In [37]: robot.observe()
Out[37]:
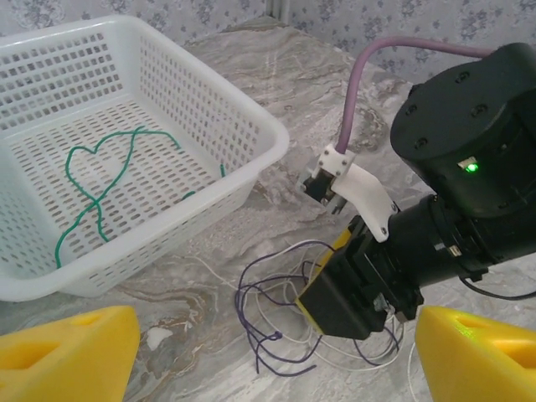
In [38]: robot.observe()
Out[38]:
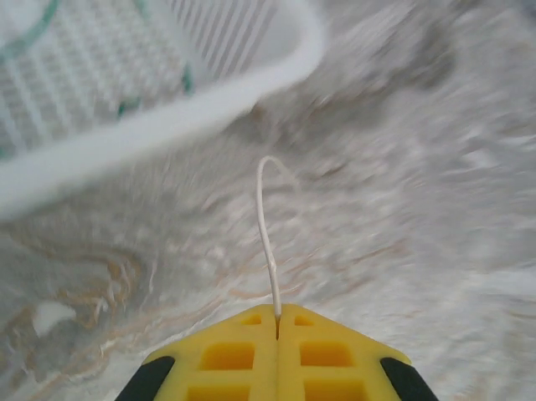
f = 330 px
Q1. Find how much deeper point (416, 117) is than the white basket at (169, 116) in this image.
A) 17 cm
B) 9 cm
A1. A) 17 cm

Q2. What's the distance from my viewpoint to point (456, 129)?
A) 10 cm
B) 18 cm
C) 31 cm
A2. C) 31 cm

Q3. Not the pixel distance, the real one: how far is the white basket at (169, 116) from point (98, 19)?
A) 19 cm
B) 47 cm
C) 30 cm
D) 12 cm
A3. A) 19 cm

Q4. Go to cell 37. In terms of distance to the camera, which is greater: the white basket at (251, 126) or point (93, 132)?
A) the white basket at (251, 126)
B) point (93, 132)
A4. B) point (93, 132)

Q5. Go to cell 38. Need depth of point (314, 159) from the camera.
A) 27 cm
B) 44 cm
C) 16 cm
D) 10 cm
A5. A) 27 cm

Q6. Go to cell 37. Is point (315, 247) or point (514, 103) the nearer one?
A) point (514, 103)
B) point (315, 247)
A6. A) point (514, 103)

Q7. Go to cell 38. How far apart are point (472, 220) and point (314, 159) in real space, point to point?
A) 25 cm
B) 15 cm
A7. B) 15 cm

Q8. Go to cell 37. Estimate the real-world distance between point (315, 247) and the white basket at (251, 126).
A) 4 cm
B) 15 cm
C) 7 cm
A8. B) 15 cm

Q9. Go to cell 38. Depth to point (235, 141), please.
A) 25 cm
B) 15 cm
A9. A) 25 cm

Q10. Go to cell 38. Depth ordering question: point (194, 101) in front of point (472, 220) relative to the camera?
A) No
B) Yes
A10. B) Yes

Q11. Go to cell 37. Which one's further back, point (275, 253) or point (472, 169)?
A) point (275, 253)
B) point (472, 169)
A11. A) point (275, 253)

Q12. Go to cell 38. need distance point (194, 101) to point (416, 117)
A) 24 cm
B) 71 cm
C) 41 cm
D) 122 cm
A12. A) 24 cm

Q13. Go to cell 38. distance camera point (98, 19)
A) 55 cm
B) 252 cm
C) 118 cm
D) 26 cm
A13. D) 26 cm

